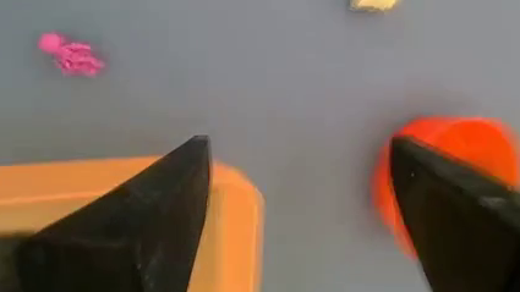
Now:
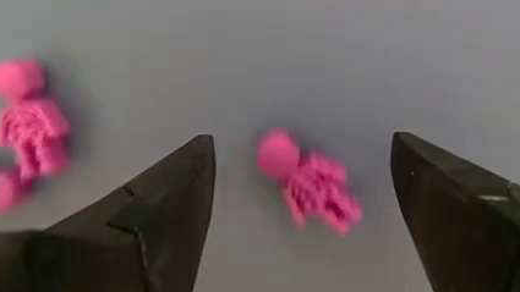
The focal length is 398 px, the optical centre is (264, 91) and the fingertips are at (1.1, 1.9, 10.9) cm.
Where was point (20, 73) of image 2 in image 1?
out of view
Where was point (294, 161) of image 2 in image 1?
[58, 44]
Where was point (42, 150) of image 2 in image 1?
out of view
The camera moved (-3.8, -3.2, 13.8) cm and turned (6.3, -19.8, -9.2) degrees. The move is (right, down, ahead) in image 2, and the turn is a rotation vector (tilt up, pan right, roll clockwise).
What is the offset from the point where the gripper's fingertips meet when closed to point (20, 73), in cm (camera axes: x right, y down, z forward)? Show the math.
Same point in image 1: out of view, so can't triangulate
Depth by eye ≈ 11.1 cm
Right of the camera = (x − centre x) × depth / focal length = (20 − 264) × 11.1 / 398 = -6.8 cm
Down from the camera = (y − centre y) × depth / focal length = (73 − 91) × 11.1 / 398 = -0.5 cm
From the fingertips = (right, down, depth) − fingertips = (-6.8, -0.5, 11.1) − (1.1, 1.9, 10.9) = (-7.9, -2.4, 0.2) cm
Is that point where the fingertips would close? no
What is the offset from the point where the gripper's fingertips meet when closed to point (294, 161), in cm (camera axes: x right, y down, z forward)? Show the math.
Same point in image 1: (58, 44)
Lens distortion: small
With the camera's turn undone = (58, 44) rotated by (-6.3, 19.8, 9.2) degrees = (217, 72)
Parallax in y = 72 − 161 = -89 px
Pixels from centre = 72 − 91 = -19 px
Depth = (focal length × move down − pixels from centre × move ahead) / parallax = (398 × (-3.2) − (-19) × 13.8) / (-89) = (-1273.6 − (-262.2)) / (-89) = -1011.4 / (-89) = 11.4 cm
Right of the camera = (x − centre x) × depth / focal length = (294 − 264) × 11.4 / 398 = 0.9 cm
Down from the camera = (y − centre y) × depth / focal length = (161 − 91) × 11.4 / 398 = 2.0 cm
From the fingertips = (right, down, depth) − fingertips = (0.9, 2.0, 11.4) − (1.1, 1.9, 10.9) = (-0.2, 0.1, 0.5) cm
Is that point where the fingertips would close? yes
